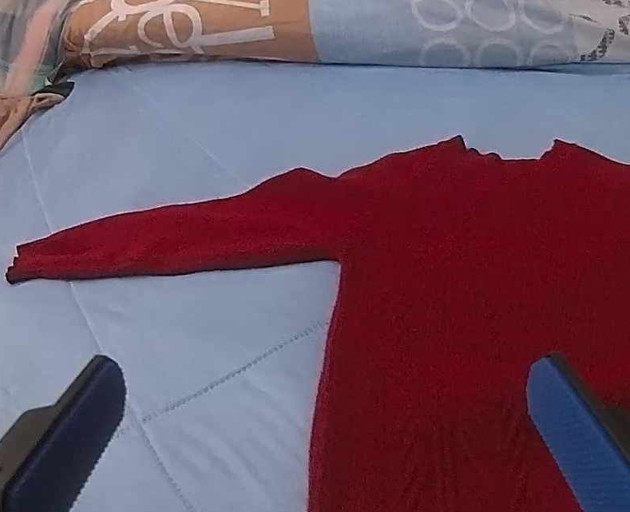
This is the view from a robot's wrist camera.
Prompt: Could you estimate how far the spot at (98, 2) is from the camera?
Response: 91.4 centimeters

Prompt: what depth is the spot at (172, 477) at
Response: 33.3 centimeters

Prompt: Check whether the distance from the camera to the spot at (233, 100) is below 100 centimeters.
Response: yes

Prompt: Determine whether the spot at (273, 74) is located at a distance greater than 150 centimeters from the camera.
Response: no

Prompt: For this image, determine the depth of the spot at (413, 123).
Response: 69.3 centimeters

